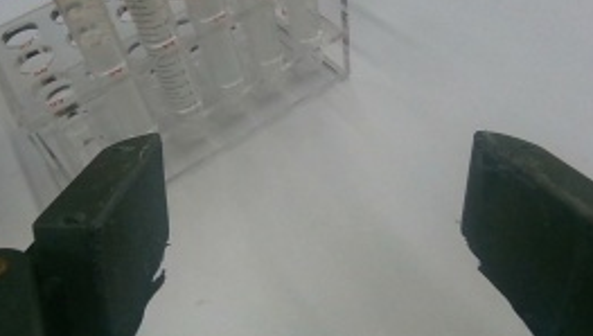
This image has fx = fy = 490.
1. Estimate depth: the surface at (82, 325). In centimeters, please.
7.3 cm.
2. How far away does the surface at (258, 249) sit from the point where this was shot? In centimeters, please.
21.3 cm.
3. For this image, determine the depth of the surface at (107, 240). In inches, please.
2.8 in.
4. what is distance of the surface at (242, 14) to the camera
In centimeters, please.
21.0 cm.
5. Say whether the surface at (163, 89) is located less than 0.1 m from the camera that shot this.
No.
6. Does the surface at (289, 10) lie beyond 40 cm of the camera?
No.
